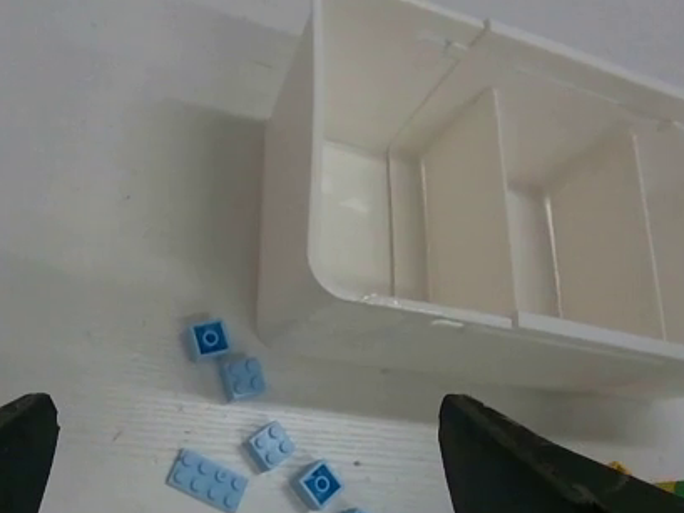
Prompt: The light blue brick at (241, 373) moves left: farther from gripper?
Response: yep

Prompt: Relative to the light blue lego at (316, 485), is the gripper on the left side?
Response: yep

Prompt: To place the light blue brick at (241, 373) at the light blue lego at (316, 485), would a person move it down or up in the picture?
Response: down

